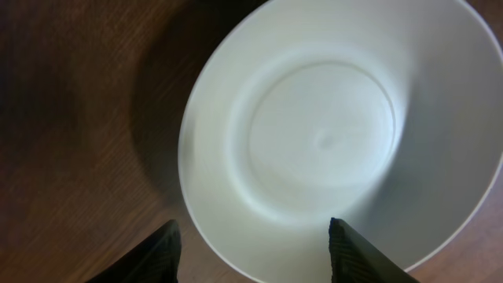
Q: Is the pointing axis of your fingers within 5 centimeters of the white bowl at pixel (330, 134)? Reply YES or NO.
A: NO
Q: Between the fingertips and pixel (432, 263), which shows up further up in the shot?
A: the fingertips
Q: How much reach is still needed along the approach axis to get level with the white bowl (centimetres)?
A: 11.1 centimeters
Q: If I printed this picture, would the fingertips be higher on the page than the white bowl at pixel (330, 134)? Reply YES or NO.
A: NO
